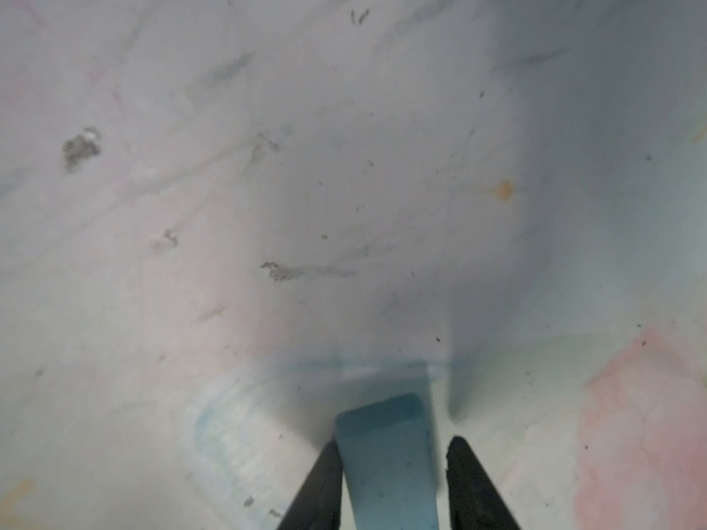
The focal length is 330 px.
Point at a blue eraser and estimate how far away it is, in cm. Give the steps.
Location: (382, 434)
Endpoints: (343, 473), (431, 460)
Size in the image = √((431 - 343)² + (473 - 460)²) = 89 px
Physical size ≈ 2.3 cm
Distance from the camera = focal length · physical size / size in the image = 330 · 2.3 / 89 = 8.5 cm
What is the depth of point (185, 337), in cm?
7.7
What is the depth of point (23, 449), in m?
0.074
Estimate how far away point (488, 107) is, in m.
0.080
